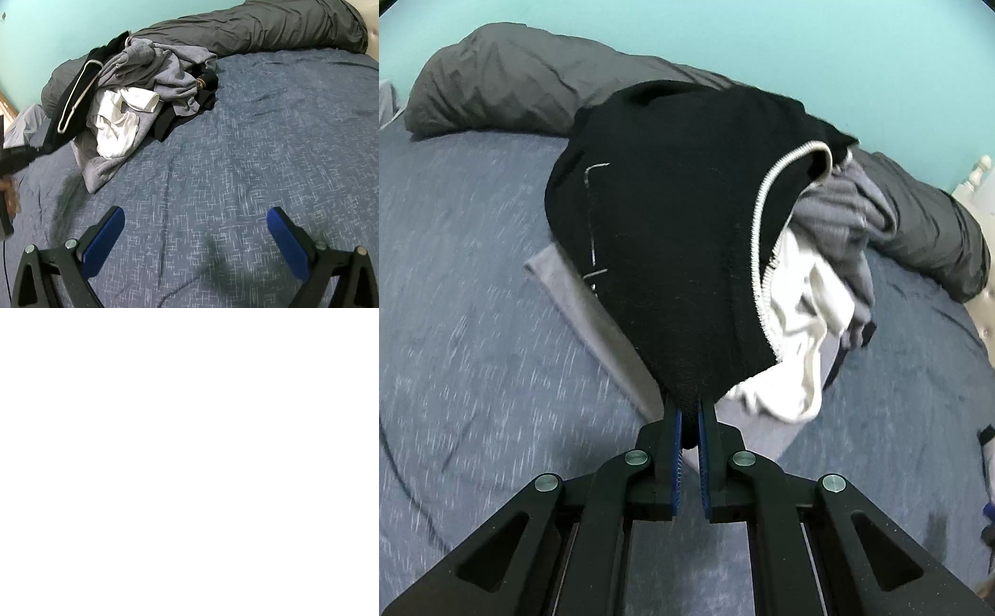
### distance from camera to the bed at (252, 140) (m)? Roughly is fine.
Approximately 0.30 m.

### Let me know how far beyond pixel (238, 238) the rolled grey duvet at (266, 26) sits along the viewing direction. (Unit: m) Roughly is fine.
Approximately 0.27 m.

### Straight-line distance, pixel (292, 163) to the bed at (252, 140) (m)? Roughly is fine.
Approximately 0.08 m.

### Tell me whether pixel (262, 217) is closer to the camera than the grey sweatshirt at (169, 73). Reply YES or NO.
YES.

### Given 0.98 m, is pixel (217, 48) nearer the camera than that? Reply YES or NO.
YES.

### hey which is further back, pixel (337, 104) or pixel (292, 163)
Pixel (337, 104).

